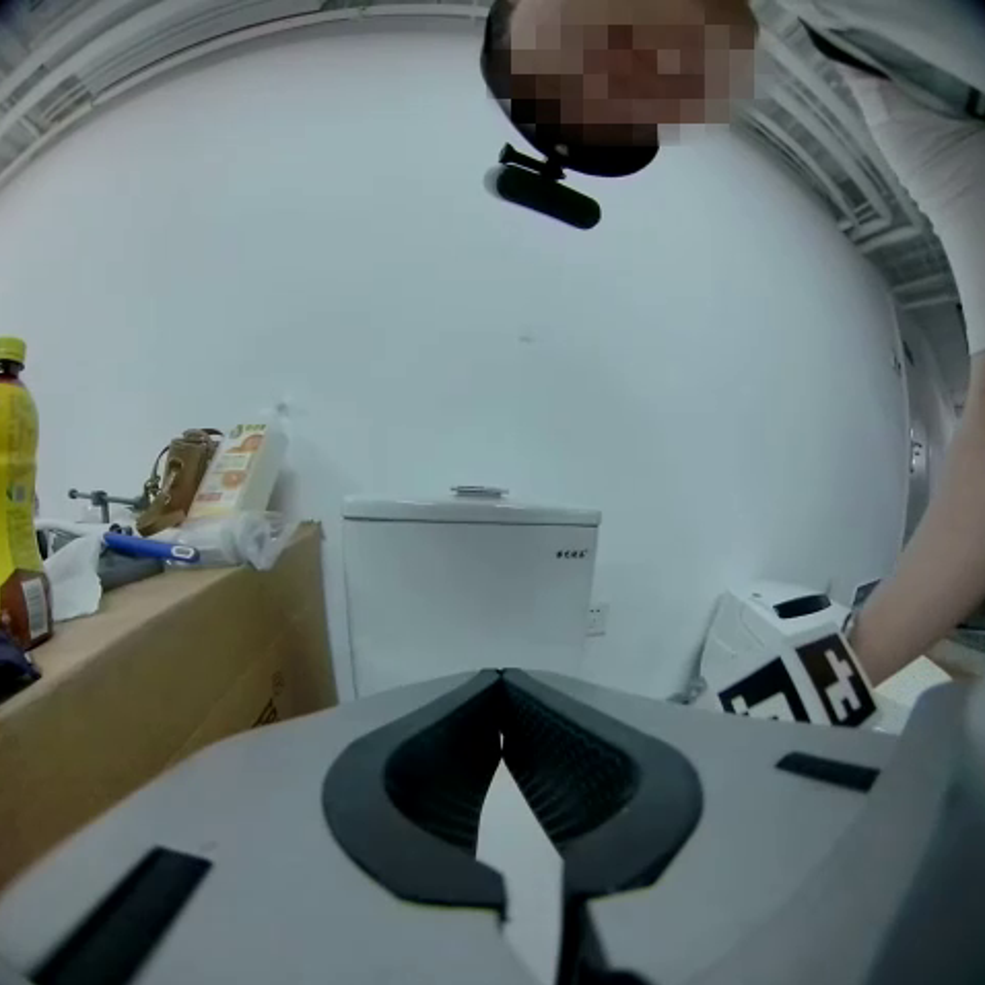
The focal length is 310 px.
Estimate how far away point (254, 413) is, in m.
0.502
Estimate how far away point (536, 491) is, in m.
0.632
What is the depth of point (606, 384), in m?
0.628
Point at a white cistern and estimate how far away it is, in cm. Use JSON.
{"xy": [462, 588], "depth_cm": 40.4}
